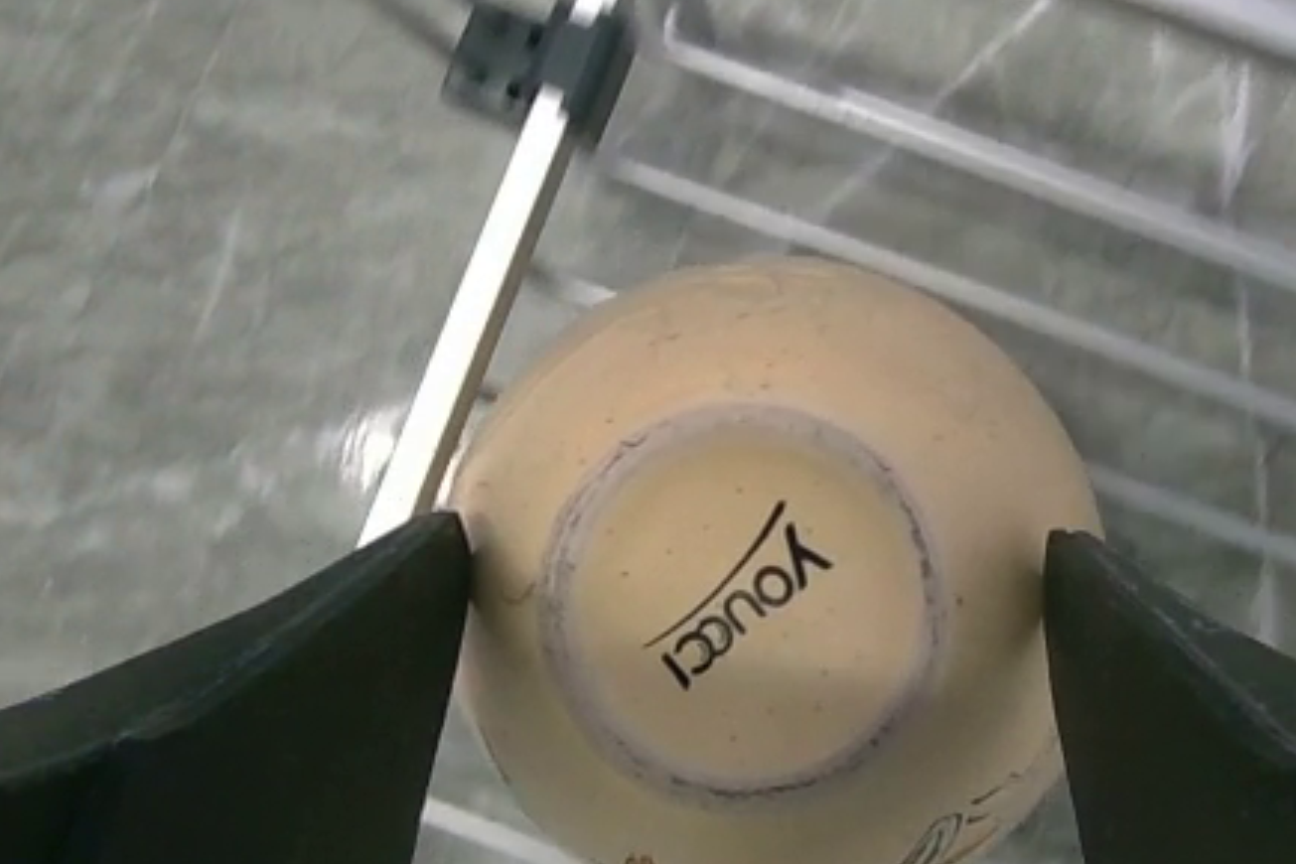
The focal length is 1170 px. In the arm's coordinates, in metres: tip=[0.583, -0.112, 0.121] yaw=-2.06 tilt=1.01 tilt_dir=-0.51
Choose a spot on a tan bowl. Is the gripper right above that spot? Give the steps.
Tan bowl: at (764, 585)
Going straight down, the gripper lands at: (757, 551)
Offset right in the picture ≈ 0.001 m
Offset up in the picture ≈ -0.004 m
Picture right, in the arm's axes = (cos(yaw), sin(yaw)) = (cos(-2.06), sin(-2.06)) = (-0.470, -0.883)
Picture up, in the arm's axes = (-sin(yaw), cos(yaw)) = (0.883, -0.470)
Move = offset right × picture right + offset up × picture up = 0.001 × (-0.470, -0.883) + (-0.004) × (0.883, -0.470) = (-0.004, 0.001) m
Target = tip + move = (0.583, -0.112) + (-0.004, 0.001) = (0.579, -0.111) m
Distance to move = √((-0.004)² + 0.001²) = 0.004 m
Lined up (within 0.02 m)? 0.004 < 0.02, so yes
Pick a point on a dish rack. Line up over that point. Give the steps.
Dish rack: at (1047, 198)
Going straight down, the gripper lands at: (757, 551)
Offset right in the picture ≈ 0.061 m
Offset up in the picture ≈ 0.079 m
Picture right, in the arm's axes = (cos(yaw), sin(yaw)) = (cos(-2.06), sin(-2.06)) = (-0.470, -0.883)
Picture up, in the arm's axes = (-sin(yaw), cos(yaw)) = (0.883, -0.470)
Move = offset right × picture right + offset up × picture up = 0.061 × (-0.470, -0.883) + 0.079 × (0.883, -0.470) = (0.041, -0.091) m
Target = tip + move = (0.583, -0.112) + (0.041, -0.091) = (0.624, -0.203) m
Distance to move = √(0.041² + (-0.091)²) = 0.100 m
Lined up before moving (within 0.02 m)? 0.100 ≥ 0.02, so no
